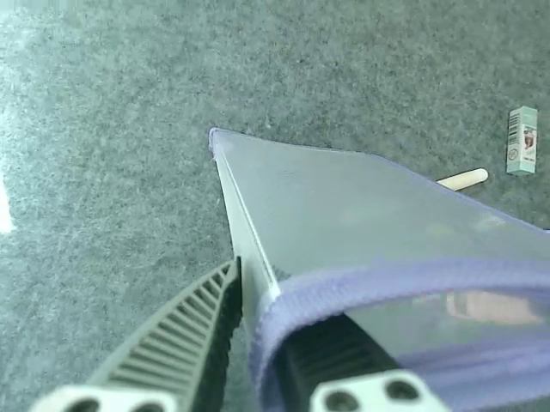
Length of the straight line joining pixel (142, 63) and the eraser at (522, 142) in centimeters? Roughly is fine.
Answer:
Approximately 28 cm
Guess how far pixel (133, 159) is from the lens. Give it in centimeters. Roughly is fine.
Answer:
Approximately 24 cm
Please tell me whether pixel (95, 227) or the eraser at (522, 142) is farther from the camera.
Answer:
The eraser at (522, 142)
From the camera, how far is pixel (408, 119) in centimeters? Roughly is fine.
Answer:
Approximately 28 cm
How far does pixel (142, 63) lie from the point of view of this shot in centimeters? Roughly is fine.
Answer:
Approximately 24 cm
Determine whether pixel (526, 68) is located at a distance greater than 20 cm from the camera. Return a boolean.
Answer:
True
